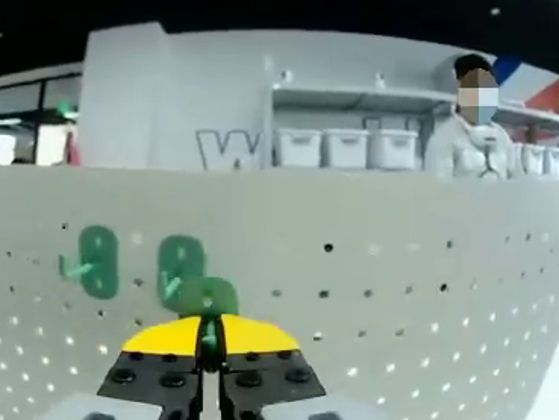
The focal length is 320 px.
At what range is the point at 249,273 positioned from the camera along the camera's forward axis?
16.9 centimetres

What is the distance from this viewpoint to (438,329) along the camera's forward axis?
17.8cm

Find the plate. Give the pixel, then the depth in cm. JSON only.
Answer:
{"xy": [402, 278], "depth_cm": 17.4}

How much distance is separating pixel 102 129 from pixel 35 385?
277.3cm

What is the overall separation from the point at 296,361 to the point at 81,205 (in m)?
0.150

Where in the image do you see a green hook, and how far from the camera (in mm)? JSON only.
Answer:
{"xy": [208, 294], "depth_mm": 127}

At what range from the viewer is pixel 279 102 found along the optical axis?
7.566 ft

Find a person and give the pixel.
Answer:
(468, 134)

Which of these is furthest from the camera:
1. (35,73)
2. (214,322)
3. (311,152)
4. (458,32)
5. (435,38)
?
(35,73)

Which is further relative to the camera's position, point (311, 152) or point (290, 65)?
point (290, 65)

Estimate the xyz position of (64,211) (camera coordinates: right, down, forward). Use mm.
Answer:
(-127, 4, 161)

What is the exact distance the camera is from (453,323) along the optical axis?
0.179 meters

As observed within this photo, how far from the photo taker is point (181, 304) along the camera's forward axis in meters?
0.125

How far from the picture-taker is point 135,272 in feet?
0.544

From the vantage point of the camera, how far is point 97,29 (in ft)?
7.727

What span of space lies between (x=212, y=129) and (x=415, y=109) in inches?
70.02

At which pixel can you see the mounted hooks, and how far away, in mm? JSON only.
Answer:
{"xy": [94, 260], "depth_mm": 164}

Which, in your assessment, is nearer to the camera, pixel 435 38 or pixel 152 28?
pixel 152 28

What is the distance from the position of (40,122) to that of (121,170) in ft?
13.460

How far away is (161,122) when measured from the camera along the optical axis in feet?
8.512

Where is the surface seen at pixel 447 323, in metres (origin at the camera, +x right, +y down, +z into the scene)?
(0.111, 0.075, 0.178)
